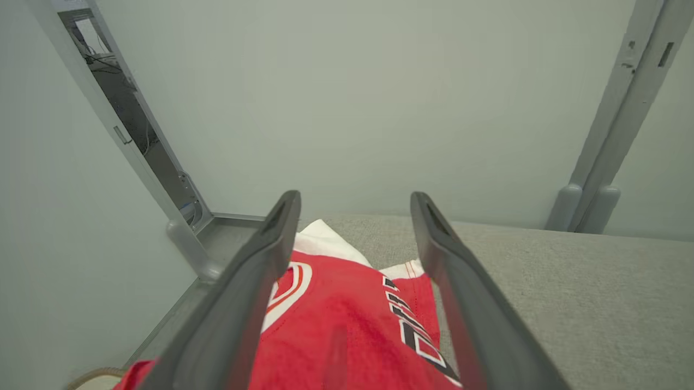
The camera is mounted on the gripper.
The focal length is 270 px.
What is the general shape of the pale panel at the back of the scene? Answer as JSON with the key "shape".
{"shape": "flat and rectangular"}

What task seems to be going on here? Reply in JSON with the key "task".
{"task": "handling a piece of clothing with a gripper"}

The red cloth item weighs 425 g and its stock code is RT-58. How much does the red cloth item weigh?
425 g

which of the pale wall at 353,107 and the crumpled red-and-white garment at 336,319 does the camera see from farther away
the pale wall

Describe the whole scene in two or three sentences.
A red and white piece of clothing lies on a speckled grey surface, with two dark gripper fingers reaching in above it. Pale, plain panels with grey metal posts stand around the surface. Through a gap at the upper left, some cables can be seen.

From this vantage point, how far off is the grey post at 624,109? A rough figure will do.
403 mm

